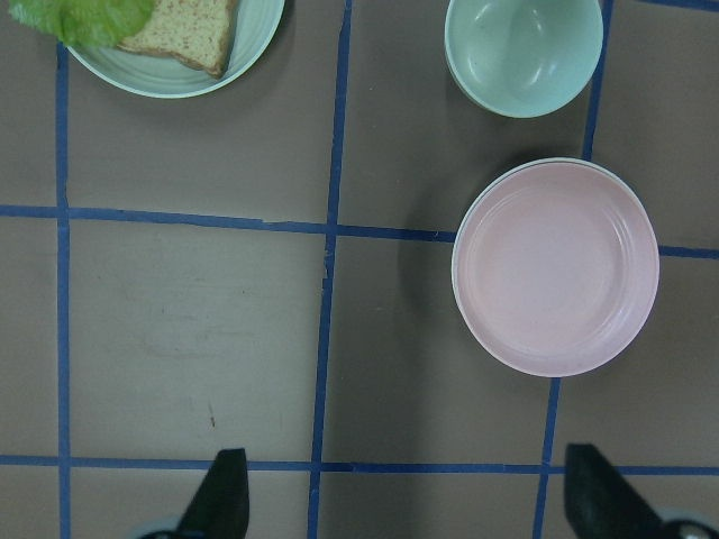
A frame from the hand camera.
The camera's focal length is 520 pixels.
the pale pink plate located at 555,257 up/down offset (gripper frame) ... up by 3.1cm
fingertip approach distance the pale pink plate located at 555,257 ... 36.1cm
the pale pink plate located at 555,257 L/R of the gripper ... right
